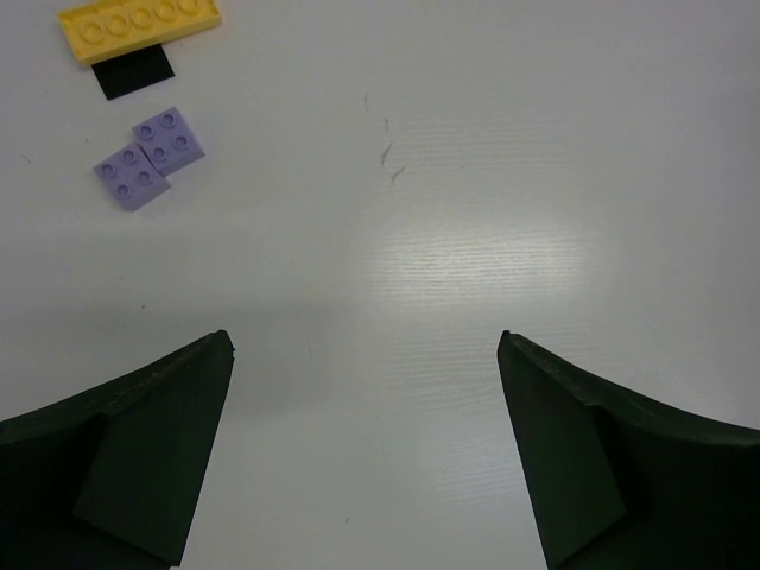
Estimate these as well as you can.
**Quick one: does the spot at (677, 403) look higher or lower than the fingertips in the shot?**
lower

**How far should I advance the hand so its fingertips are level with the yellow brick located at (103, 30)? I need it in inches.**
9.3 in

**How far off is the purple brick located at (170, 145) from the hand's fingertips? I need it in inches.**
9.0 in

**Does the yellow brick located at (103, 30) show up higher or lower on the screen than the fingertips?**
higher

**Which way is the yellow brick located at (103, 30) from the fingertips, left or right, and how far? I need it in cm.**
left: 17.2 cm

